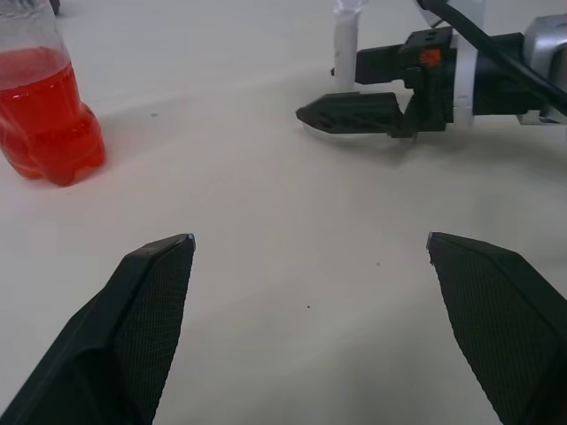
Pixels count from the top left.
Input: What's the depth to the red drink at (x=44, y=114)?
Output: 19.6 centimeters
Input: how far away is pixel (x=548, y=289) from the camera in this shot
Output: 6.6 centimeters
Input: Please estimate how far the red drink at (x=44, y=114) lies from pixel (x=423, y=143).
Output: 24.6 centimeters
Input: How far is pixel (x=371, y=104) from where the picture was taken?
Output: 22.2 centimeters
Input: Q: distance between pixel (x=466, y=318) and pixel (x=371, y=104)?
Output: 16.9 centimeters
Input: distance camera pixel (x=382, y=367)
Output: 13.4 centimeters
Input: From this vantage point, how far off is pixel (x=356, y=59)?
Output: 26.1 centimeters
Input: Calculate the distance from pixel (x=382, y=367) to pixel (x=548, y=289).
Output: 8.3 centimeters
